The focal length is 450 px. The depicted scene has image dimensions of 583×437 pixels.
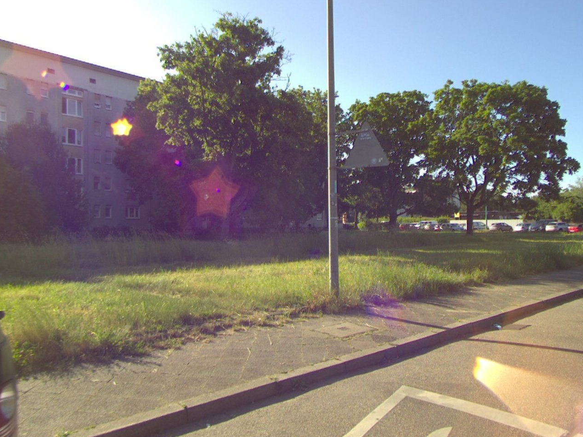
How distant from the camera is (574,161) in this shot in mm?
38941

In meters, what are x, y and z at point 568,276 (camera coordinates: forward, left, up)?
(12.55, -7.26, -1.47)

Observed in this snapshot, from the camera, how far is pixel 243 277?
33.2 feet

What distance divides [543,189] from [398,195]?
17995 millimetres

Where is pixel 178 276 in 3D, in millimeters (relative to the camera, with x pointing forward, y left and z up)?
(9897, 2514, -1234)

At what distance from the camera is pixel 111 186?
44.7m

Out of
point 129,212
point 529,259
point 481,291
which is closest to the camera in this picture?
point 481,291

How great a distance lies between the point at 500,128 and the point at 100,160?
3618 centimetres

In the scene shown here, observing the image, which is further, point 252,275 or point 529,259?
point 529,259

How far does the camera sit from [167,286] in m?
8.78

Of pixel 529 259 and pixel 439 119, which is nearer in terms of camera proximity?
pixel 529 259

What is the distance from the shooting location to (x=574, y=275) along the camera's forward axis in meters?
12.8

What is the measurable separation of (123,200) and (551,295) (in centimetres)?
4270

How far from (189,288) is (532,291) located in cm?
718

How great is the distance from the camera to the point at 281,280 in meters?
9.25

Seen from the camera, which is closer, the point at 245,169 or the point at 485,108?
the point at 245,169

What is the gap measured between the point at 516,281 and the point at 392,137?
1875 inches

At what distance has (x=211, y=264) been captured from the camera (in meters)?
13.2

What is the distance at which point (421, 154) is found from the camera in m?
52.9

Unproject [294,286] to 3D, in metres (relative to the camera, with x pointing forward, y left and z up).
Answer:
(8.29, -0.04, -1.19)

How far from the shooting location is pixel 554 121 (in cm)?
3693

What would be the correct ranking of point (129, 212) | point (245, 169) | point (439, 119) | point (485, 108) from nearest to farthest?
1. point (245, 169)
2. point (485, 108)
3. point (129, 212)
4. point (439, 119)

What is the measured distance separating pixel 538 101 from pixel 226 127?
27.9m
